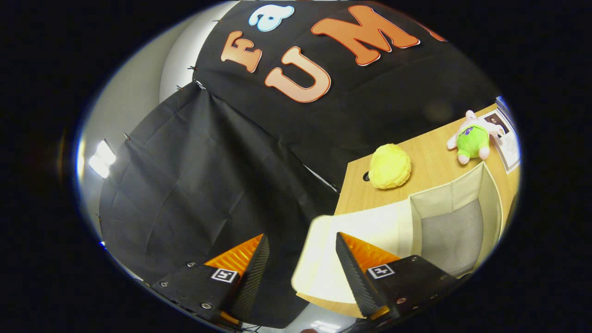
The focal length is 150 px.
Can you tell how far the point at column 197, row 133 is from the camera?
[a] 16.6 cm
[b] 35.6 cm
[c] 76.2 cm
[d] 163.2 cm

c

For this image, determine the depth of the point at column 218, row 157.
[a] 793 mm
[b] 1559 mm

a

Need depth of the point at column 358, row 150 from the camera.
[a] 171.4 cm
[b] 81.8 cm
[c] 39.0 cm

b

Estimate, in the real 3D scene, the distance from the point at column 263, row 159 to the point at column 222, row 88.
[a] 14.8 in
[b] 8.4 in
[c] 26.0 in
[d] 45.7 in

c

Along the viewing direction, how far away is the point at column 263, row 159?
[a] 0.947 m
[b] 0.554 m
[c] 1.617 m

a

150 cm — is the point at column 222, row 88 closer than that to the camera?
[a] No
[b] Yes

b

